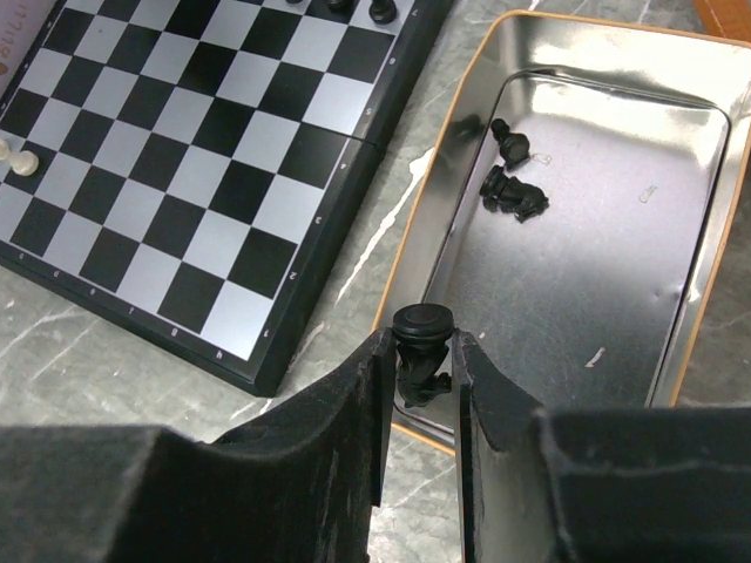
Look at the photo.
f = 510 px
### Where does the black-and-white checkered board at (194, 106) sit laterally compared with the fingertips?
left: 5.7 inches

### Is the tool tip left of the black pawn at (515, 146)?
yes

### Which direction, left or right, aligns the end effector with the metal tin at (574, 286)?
right

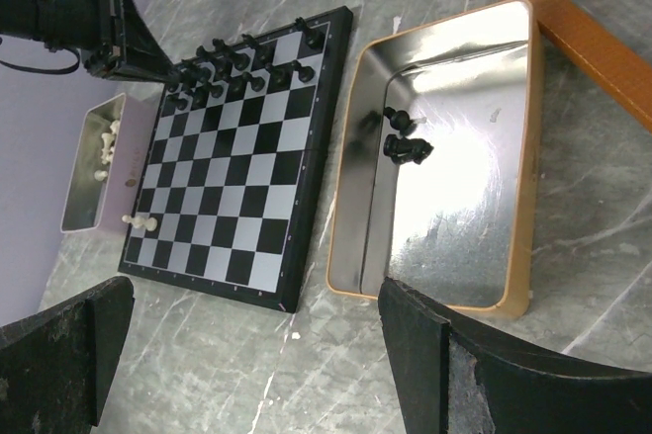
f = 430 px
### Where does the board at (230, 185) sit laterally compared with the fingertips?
left: 1.5 inches

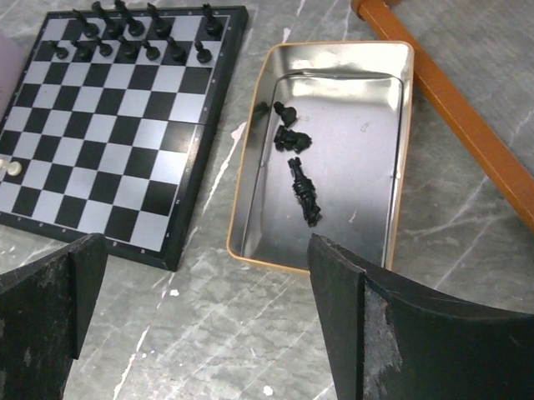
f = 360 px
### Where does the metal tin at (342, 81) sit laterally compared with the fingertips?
right: 4.7 inches

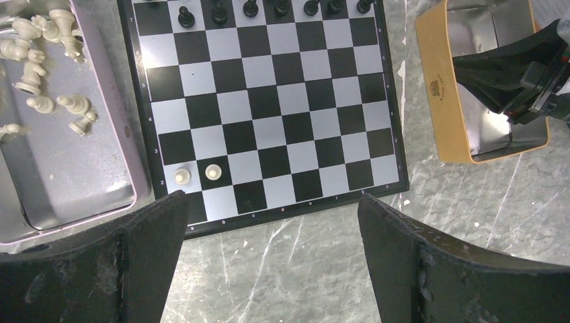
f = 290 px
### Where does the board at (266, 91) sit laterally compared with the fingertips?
left: 0.6 inches

